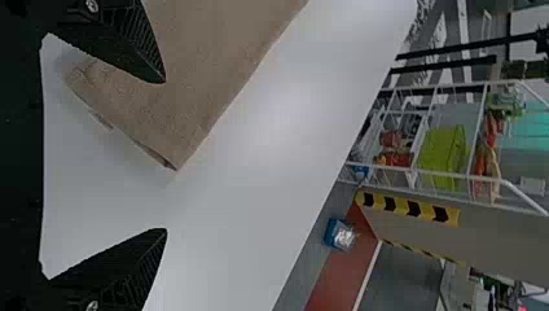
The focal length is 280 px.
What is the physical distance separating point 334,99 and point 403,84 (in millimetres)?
2864

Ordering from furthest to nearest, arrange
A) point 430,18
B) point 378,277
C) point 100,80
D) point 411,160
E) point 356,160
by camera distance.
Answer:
point 430,18
point 378,277
point 356,160
point 411,160
point 100,80

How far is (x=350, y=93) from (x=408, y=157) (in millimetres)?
1248

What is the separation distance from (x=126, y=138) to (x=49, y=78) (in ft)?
0.307

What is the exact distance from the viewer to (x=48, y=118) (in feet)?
0.935

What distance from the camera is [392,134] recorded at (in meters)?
1.815

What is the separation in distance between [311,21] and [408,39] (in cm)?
309.7

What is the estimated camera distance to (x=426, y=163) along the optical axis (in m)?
1.605

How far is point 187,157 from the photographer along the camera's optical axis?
1.219 feet

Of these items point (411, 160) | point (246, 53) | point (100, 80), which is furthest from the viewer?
point (411, 160)

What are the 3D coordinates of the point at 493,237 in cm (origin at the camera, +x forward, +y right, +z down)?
(192.2, 148.5, 57.6)

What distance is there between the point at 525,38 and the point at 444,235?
147.3cm

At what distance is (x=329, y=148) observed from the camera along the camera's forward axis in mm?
666

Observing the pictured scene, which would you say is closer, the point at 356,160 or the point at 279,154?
the point at 279,154

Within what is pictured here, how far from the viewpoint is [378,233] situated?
9.272 feet

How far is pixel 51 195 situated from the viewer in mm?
291

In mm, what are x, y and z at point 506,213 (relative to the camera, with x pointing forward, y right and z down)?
(1817, 1488, 384)

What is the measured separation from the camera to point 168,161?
0.356m

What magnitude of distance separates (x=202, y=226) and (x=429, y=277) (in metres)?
5.402

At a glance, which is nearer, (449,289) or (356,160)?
(356,160)

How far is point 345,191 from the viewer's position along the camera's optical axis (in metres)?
2.385

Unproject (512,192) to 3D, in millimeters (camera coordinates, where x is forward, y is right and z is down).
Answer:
(1882, 1577, 258)

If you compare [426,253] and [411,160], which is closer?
[411,160]
